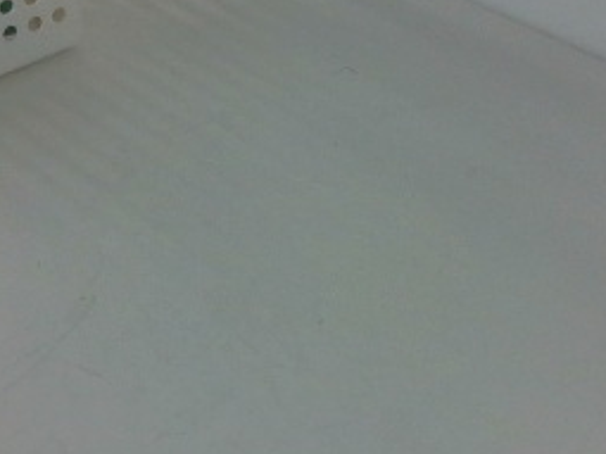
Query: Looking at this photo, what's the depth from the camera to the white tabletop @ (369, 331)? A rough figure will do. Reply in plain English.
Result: Depth: 0.48 m.
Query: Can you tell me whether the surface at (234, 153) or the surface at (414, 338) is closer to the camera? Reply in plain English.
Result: That would be the surface at (414, 338).
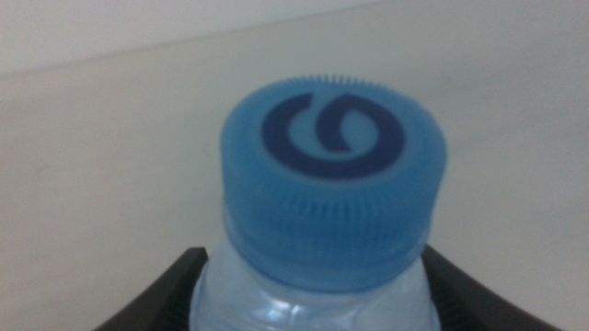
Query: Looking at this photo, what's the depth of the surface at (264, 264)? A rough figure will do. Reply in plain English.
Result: Depth: 0.30 m.
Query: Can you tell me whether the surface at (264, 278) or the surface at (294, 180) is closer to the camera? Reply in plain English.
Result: That would be the surface at (264, 278).
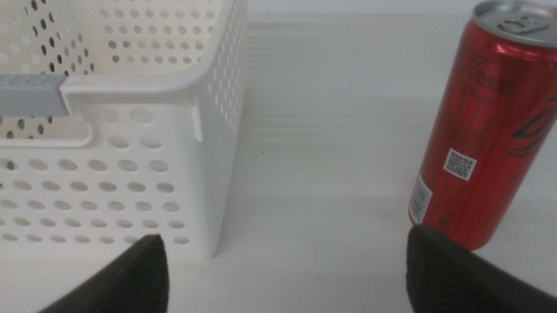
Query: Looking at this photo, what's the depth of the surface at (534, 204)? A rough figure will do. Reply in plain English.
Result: Depth: 0.30 m.
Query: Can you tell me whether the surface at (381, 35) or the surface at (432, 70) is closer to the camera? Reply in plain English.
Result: That would be the surface at (432, 70).
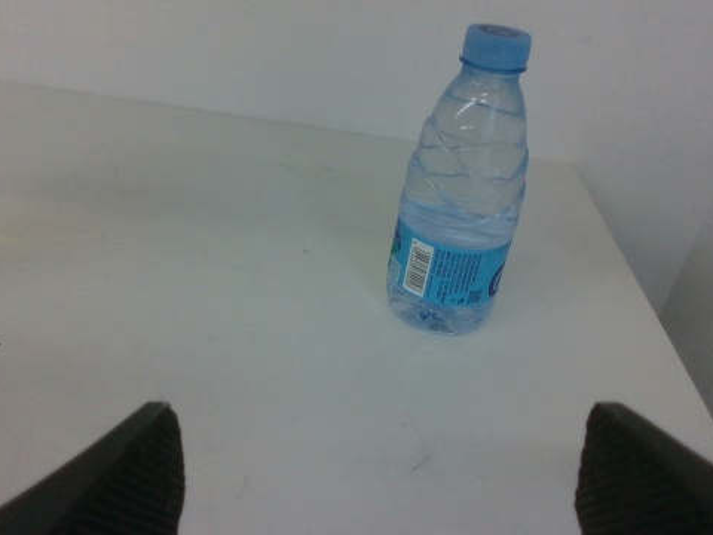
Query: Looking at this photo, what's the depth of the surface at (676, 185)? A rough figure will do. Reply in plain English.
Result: Depth: 0.65 m.
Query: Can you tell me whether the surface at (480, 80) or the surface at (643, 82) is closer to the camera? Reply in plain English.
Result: That would be the surface at (480, 80).
